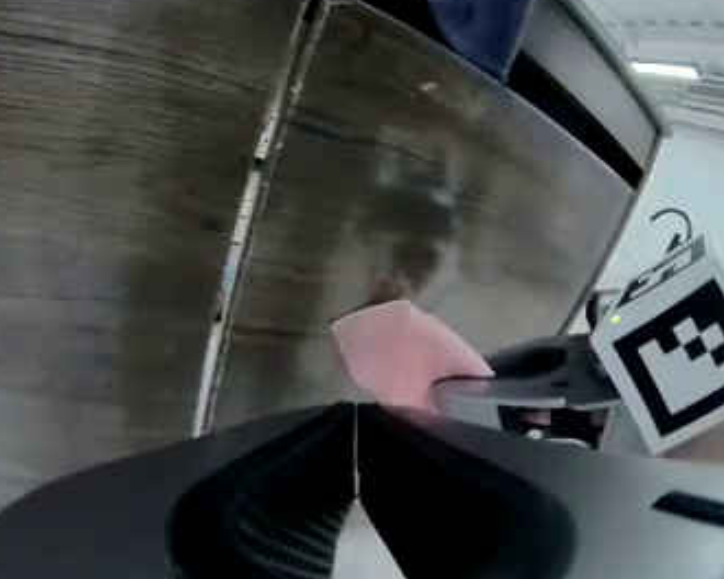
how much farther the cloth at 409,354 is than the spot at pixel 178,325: 5.0 centimeters
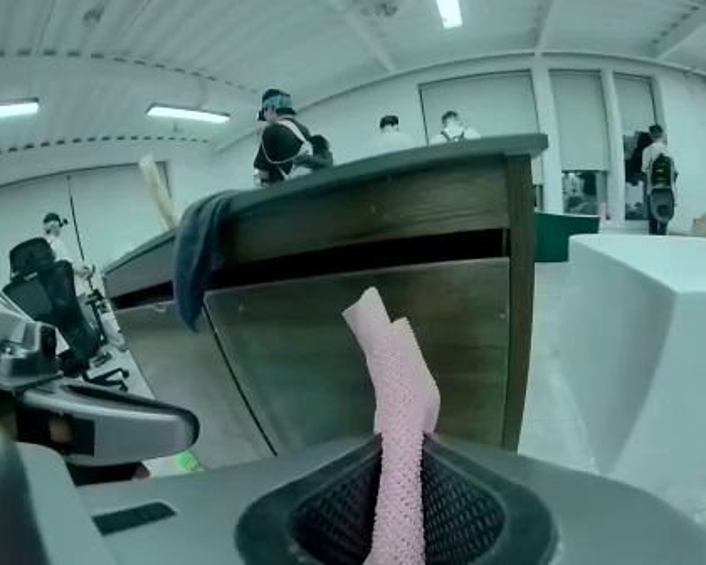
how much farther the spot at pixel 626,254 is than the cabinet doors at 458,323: 23.5 centimeters
